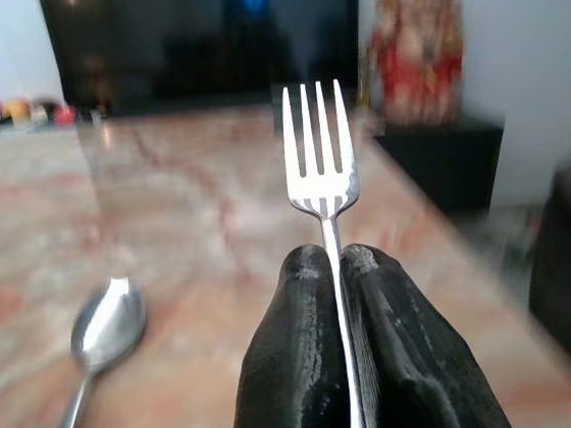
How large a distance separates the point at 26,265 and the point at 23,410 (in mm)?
163

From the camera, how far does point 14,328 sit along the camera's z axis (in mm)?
262

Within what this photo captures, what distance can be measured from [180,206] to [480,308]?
0.948 ft

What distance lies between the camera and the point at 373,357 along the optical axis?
67mm

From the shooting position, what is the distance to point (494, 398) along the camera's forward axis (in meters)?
0.061

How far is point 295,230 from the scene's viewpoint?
1.145 feet

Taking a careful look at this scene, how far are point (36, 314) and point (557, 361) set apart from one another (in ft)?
1.008

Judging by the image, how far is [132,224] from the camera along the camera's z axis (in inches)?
15.27

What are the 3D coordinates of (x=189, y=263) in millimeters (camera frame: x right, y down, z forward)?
(-73, 38, 315)

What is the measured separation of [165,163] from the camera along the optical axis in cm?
55.4

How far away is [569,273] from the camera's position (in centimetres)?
92.5

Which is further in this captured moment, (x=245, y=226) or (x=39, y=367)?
(x=245, y=226)

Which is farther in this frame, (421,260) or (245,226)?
(245,226)

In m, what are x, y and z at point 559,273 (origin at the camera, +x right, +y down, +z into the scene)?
(0.648, 0.141, 0.962)

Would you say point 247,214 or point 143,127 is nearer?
point 247,214

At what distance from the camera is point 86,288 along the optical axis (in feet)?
0.969

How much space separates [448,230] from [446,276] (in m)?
0.067
